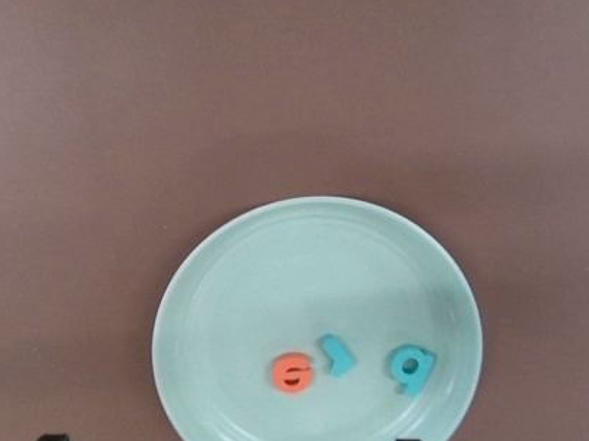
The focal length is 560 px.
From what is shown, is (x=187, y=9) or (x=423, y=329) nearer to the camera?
(x=187, y=9)

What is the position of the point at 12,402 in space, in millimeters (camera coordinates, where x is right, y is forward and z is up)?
(-195, 368, -126)

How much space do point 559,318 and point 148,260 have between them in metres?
0.266

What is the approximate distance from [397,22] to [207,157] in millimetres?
136

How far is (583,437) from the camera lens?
1.228 ft

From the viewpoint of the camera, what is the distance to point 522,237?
350 millimetres

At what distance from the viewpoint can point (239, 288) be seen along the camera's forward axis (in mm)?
349

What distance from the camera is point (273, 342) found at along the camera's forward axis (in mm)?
356

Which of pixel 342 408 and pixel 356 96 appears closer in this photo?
pixel 356 96

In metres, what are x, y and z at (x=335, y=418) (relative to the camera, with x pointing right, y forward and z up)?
(0.027, 0.365, -0.132)

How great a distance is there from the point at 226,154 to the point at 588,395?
0.286 m

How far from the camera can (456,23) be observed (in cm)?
32.8

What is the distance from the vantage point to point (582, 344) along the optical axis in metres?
0.363

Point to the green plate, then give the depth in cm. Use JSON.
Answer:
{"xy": [242, 298], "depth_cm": 35.0}

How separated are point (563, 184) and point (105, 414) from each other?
33.3 centimetres

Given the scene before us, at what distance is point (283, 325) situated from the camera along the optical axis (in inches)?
13.93

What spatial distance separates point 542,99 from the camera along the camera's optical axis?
0.336 m
